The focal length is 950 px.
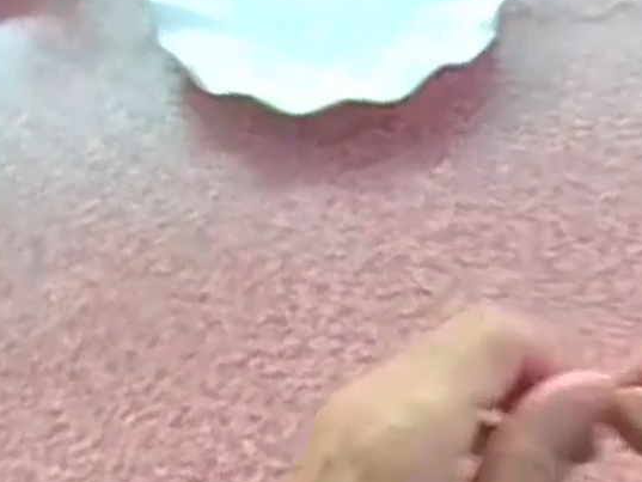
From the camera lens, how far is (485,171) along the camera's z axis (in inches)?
17.65

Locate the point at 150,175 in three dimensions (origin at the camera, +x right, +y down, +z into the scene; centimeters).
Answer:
(-8.4, -3.2, 46.8)

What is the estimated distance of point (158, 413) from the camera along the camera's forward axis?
0.393m

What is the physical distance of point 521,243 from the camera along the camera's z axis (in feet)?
1.388

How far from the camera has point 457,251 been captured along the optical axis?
42.4cm

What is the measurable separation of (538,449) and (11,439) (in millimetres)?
246

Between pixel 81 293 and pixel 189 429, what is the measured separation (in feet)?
0.290

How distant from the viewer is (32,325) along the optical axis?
0.426 m

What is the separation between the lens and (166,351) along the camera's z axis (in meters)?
0.412

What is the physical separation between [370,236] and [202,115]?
0.359 ft

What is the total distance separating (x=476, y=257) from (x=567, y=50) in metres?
0.135

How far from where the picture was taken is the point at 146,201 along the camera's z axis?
1.508ft

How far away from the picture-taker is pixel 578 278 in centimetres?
41.2

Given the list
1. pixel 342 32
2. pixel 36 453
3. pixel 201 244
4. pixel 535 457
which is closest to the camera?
pixel 535 457

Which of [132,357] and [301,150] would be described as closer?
[132,357]

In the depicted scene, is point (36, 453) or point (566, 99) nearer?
point (36, 453)

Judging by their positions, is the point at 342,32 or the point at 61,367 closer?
the point at 61,367

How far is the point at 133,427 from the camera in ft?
1.281

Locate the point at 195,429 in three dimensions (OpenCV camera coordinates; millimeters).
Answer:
(-51, 77, 389)

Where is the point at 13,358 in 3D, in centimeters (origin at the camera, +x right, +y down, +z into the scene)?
(-13.3, 5.1, 41.6)

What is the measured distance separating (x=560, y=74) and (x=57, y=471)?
0.991 ft

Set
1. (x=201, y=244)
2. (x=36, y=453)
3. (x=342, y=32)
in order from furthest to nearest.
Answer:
(x=342, y=32) > (x=201, y=244) > (x=36, y=453)

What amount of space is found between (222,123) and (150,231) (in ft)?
0.218
